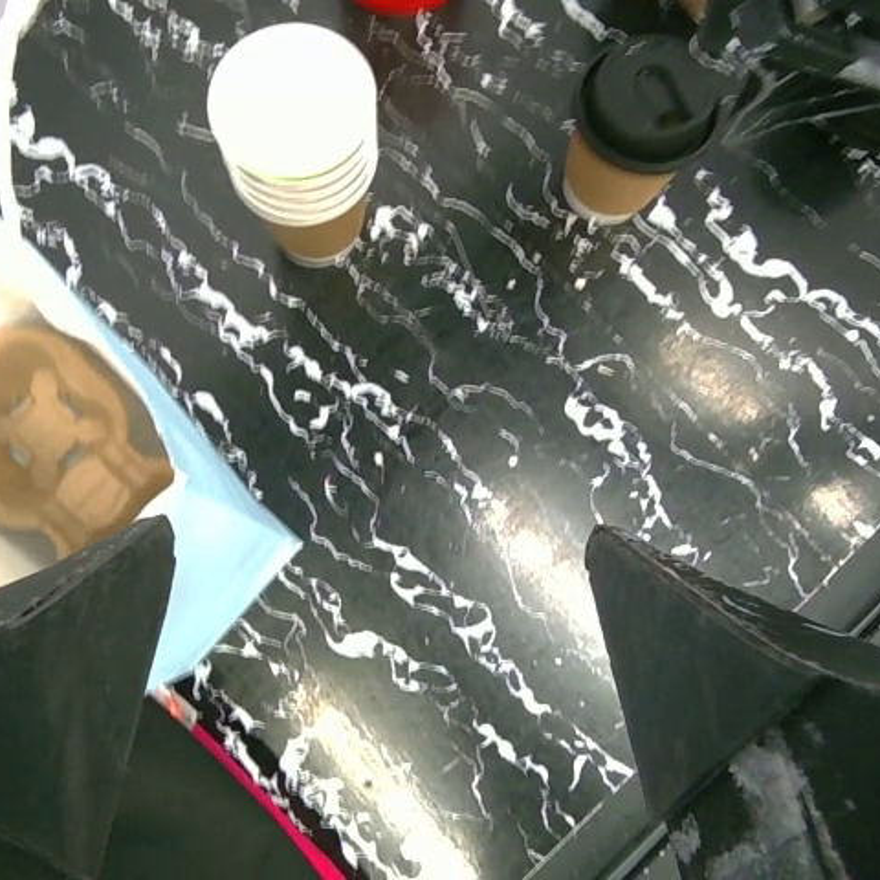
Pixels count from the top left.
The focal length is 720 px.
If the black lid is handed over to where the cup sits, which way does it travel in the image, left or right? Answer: left
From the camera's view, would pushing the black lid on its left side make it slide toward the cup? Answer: no
